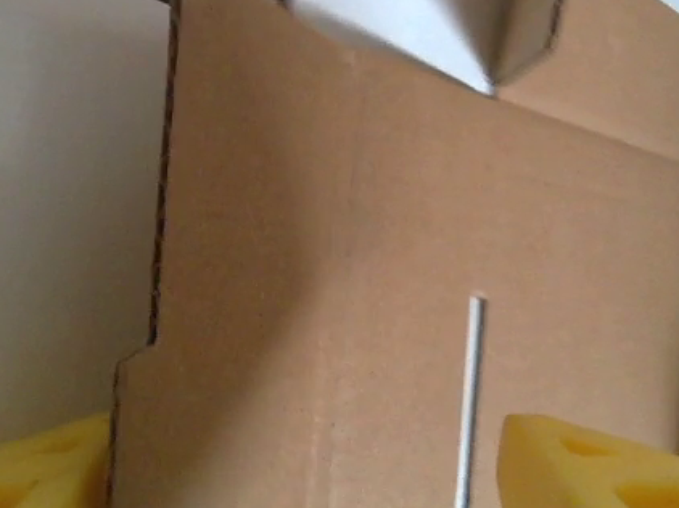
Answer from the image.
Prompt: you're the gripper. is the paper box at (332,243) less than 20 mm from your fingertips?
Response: No

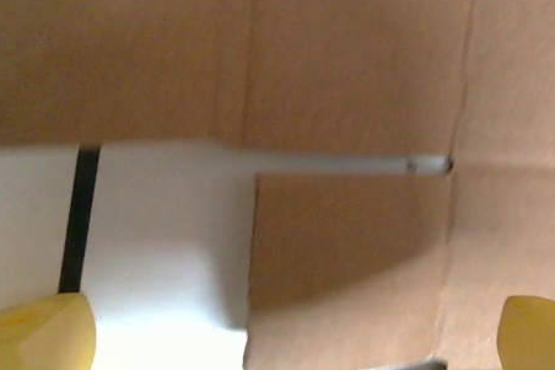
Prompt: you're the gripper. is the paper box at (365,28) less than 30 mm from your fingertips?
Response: No

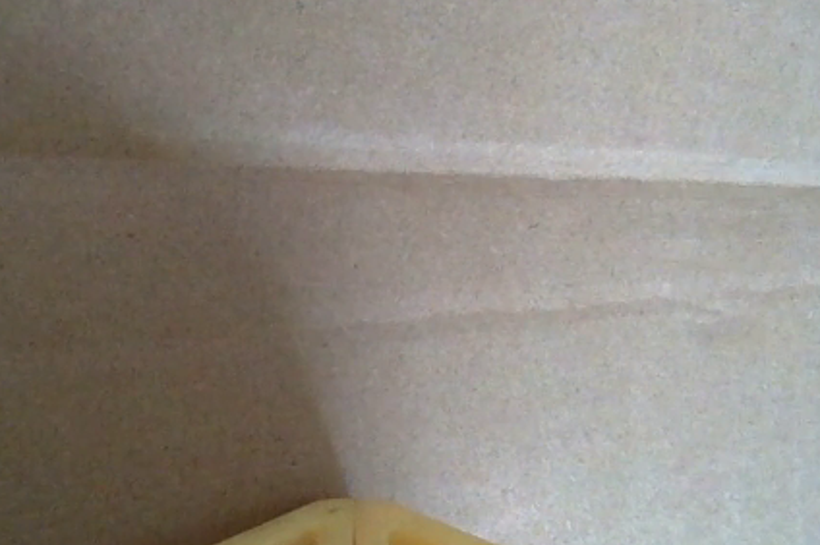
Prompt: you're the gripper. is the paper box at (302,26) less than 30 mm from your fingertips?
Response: No

